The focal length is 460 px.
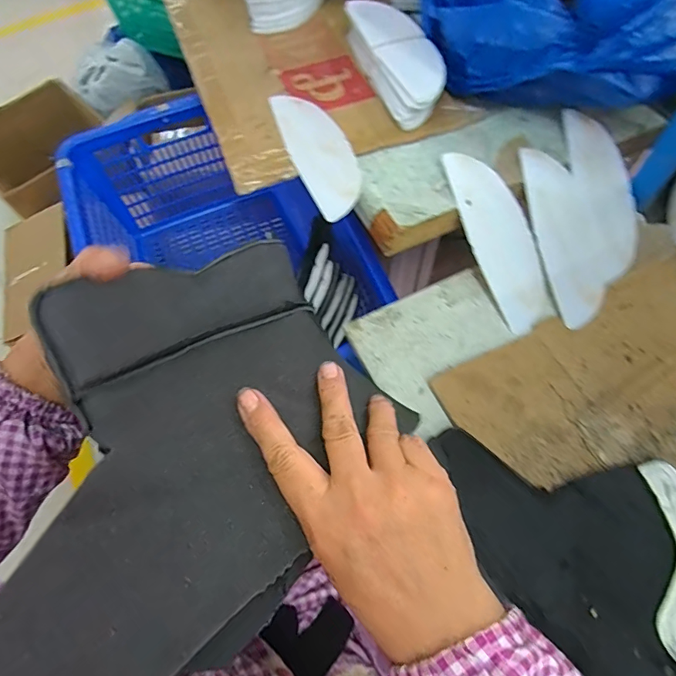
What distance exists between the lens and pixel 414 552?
0.711ft

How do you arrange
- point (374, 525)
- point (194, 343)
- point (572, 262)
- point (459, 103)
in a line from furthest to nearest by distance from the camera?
point (459, 103) > point (572, 262) > point (194, 343) > point (374, 525)

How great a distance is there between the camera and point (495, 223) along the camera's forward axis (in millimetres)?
509

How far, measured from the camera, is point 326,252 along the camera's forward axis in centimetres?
71.4

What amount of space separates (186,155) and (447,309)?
0.676 metres

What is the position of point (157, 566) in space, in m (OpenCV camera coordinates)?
(-0.085, 0.108, 0.214)

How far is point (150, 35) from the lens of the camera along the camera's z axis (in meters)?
1.544

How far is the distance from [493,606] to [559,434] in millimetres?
253

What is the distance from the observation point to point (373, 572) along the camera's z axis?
8.51 inches

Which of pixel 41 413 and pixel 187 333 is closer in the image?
pixel 187 333

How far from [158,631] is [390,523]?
0.368 feet

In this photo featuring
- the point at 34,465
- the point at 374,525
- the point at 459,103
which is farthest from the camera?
the point at 459,103

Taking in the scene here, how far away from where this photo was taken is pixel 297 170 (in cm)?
53.1

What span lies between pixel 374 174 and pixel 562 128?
0.236m

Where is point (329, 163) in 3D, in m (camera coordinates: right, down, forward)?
(-0.009, -0.202, 0.528)

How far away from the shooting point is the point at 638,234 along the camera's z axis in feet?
1.731

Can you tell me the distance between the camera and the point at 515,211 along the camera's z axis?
20.27 inches

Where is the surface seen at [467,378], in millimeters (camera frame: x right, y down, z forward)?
(131, 41, 461)

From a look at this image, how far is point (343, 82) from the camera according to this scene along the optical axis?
0.610 metres

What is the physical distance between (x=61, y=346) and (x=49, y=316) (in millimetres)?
21

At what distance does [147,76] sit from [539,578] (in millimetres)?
1477

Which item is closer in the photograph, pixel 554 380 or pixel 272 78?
pixel 554 380

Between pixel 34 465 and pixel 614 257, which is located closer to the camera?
pixel 34 465
